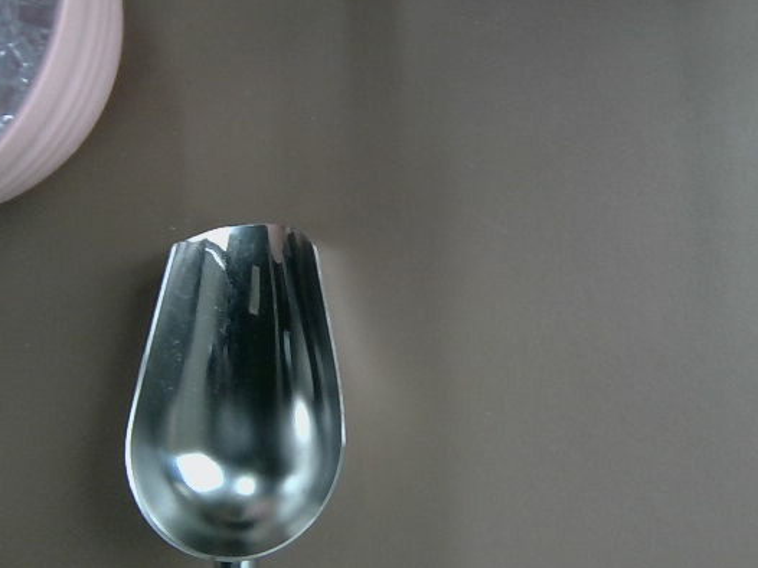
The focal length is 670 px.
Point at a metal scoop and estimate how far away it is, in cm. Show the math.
Pixel: (237, 418)
Opposite edges: (128, 428), (343, 428)
Size in the image = 343 - 128 = 215 px
Actual size: about 9.6 cm
Depth = focal length * actual size / size in the image = 670 * 9.6 / 215 = 29.9 cm
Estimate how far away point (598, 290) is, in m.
0.30
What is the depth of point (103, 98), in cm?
29.9
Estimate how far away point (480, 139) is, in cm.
31.3
